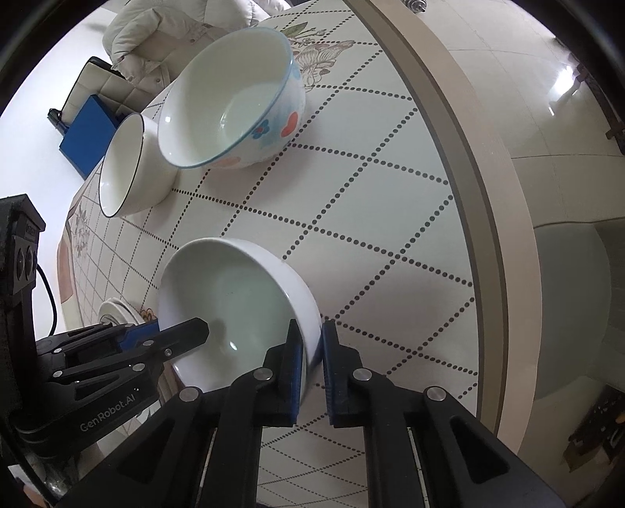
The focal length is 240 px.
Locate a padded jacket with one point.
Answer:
(164, 34)

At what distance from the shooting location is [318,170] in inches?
6.12

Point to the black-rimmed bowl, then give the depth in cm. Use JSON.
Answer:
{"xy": [129, 167], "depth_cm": 21.1}

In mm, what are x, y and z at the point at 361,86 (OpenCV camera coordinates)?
(37, -130, 137)

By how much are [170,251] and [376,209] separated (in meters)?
0.199

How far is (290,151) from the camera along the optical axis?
0.161m

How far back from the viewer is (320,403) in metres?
0.170

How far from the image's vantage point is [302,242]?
164mm

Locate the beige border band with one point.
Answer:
[461,156]

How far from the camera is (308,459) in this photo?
18.1 cm

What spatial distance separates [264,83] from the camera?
6.44 inches

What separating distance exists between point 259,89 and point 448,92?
0.153 m

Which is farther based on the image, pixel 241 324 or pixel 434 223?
pixel 241 324

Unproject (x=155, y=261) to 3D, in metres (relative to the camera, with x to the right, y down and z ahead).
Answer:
(-0.172, -0.004, 0.229)

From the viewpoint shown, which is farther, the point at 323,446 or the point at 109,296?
the point at 109,296

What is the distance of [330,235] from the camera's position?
15.7 centimetres

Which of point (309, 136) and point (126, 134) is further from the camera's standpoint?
point (126, 134)

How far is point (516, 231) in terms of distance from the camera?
0.110 metres

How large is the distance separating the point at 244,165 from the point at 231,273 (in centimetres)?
7.3

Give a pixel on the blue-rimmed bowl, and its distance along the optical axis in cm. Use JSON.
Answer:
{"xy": [234, 101], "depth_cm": 17.6}

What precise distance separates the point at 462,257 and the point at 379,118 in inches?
4.17
